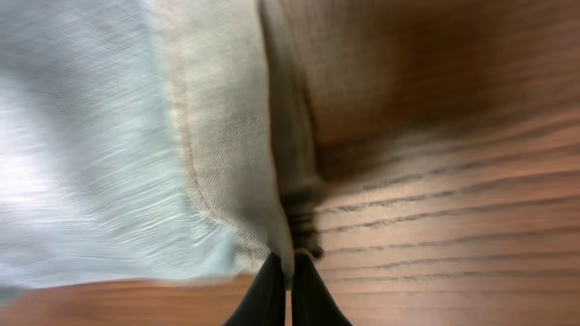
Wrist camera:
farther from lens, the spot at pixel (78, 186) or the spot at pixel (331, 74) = spot at pixel (78, 186)
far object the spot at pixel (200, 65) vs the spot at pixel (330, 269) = spot at pixel (330, 269)
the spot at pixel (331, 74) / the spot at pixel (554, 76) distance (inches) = 2
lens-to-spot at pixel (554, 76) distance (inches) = 3
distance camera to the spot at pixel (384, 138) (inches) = 4
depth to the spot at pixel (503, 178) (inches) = 4
